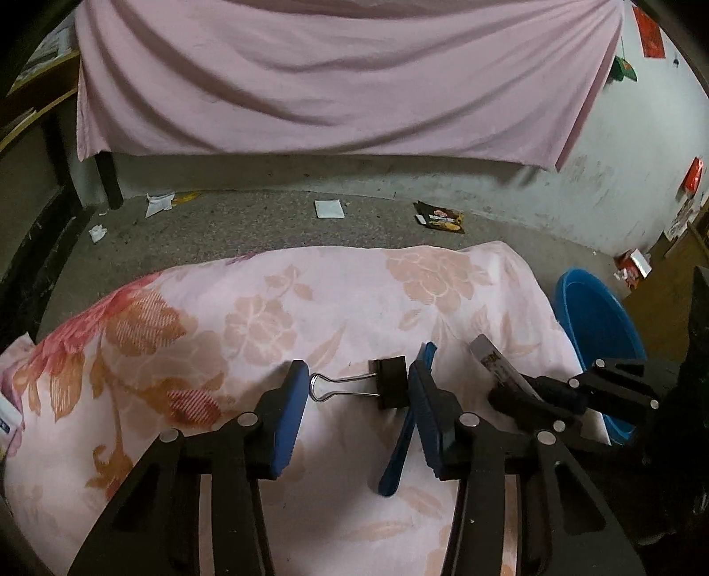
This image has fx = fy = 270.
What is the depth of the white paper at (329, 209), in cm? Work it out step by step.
Actual size ≈ 10.3 cm
Edges: (315, 209), (343, 209)
Apparent size = 343 - 315 = 28 px
Depth = focal length × actual size / apparent size = 270 × 10.3 / 28 = 99.3 cm
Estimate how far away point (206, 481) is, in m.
0.09
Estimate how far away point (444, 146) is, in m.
0.78
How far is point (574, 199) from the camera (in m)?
1.07
